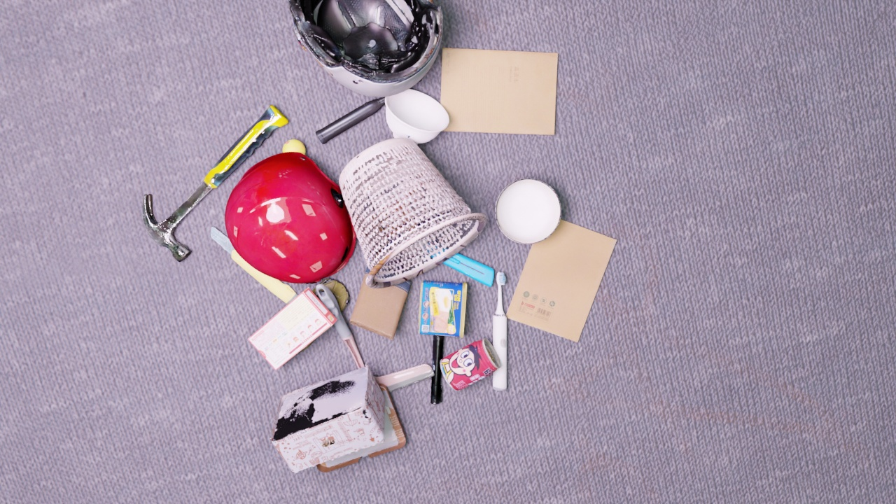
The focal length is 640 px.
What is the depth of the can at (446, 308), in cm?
117.4
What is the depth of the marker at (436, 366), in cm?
120.1
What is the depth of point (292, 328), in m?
1.116
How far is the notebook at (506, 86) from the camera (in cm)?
116.6
